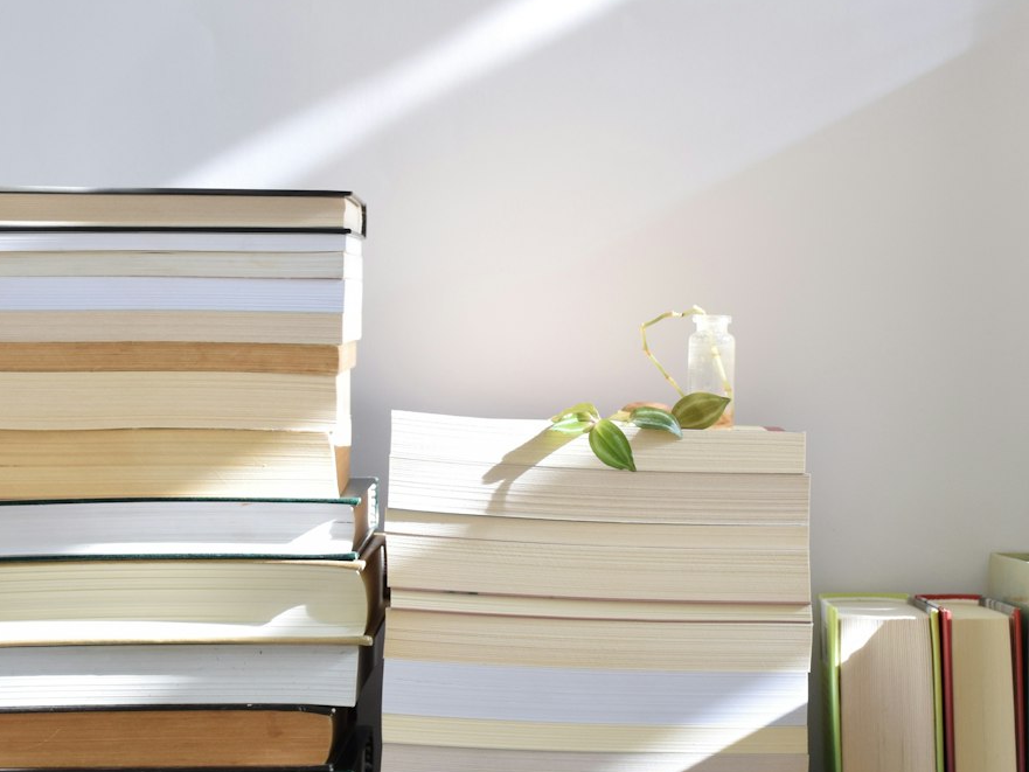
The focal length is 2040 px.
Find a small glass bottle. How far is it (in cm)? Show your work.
Pixel: (711, 359)
Endpoints: (704, 311), (721, 425)
Apparent span = √((721 − 704)² + (425 − 311)²) = 115 px
Real span ≈ 5.4 cm
Distance = focal length × real span / apparent span = 2040 × 5.4 / 115 = 95.8 cm
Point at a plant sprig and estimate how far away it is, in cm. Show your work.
Pixel: (639, 418)
Endpoints: (553, 431), (728, 405)
Apparent span = √((728 − 553)² + (431 − 405)²) = 177 px
Real span ≈ 7.8 cm
Distance = focal length × real span / apparent span = 2040 × 7.8 / 177 = 89.9 cm
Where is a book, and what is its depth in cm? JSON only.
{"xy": [133, 598], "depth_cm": 87.7}
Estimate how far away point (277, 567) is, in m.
0.877
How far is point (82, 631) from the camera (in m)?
0.873
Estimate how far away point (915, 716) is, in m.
0.909
